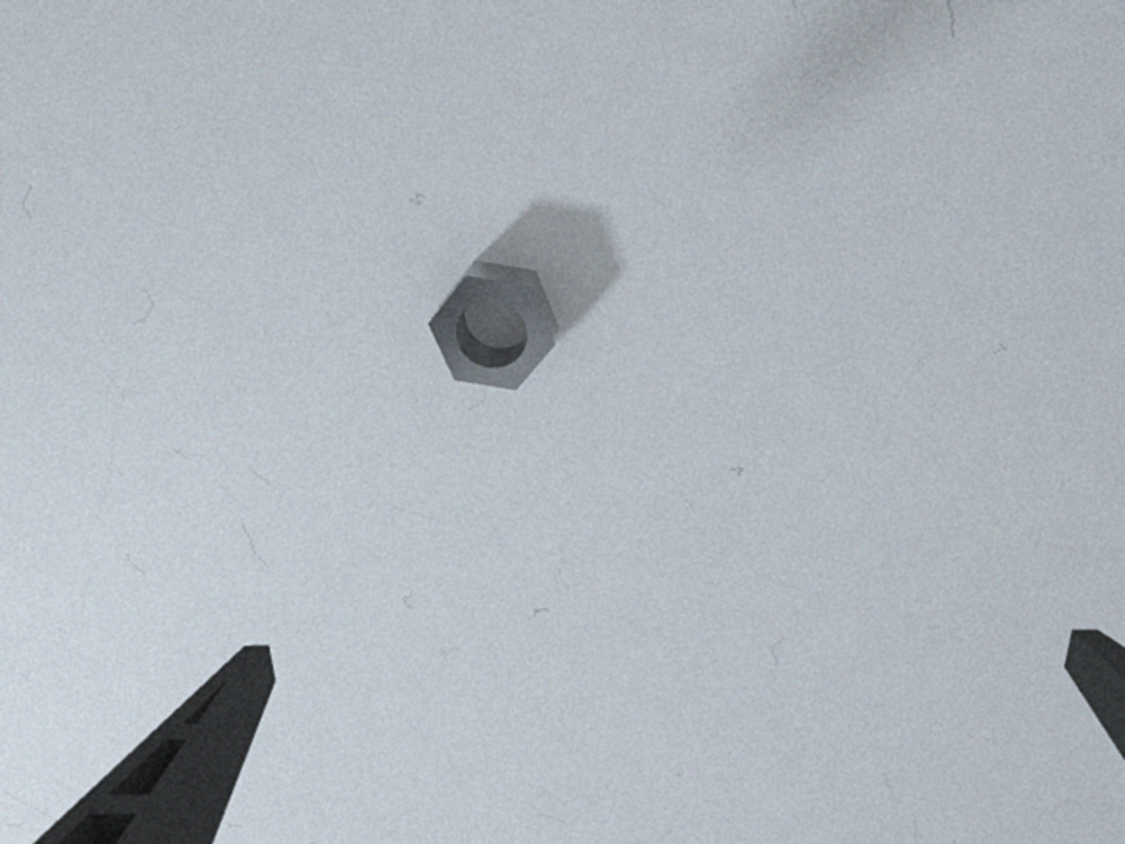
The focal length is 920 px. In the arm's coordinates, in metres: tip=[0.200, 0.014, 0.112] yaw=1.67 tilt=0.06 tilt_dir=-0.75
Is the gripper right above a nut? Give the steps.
Nut: pixel (480, 355)
Spot straight below the gripper: (653, 462)
Gap right in the image ~ -0.031 m
Gap up in the image ~ 0.025 m
Image right, in the arm's axes = (cos(yaw), sin(yaw)) = (cos(1.67), sin(1.67)) = (-0.099, 0.995)
Image up, in the arm's axes = (-sin(yaw), cos(yaw)) = (-0.995, -0.099)
Move = gap right * image right + gap up * image up = -0.031 * (-0.099, 0.995) + 0.025 * (-0.995, -0.099) = (-0.022, -0.033) m
Target = tip + move = (0.200, 0.014) + (-0.022, -0.033) = (0.178, -0.019) m
Length of the move = sqrt((-0.022)**2 + (-0.033)**2) = 0.040 m
Lined up (within 0.02 m)? 0.040 >= 0.02, so no
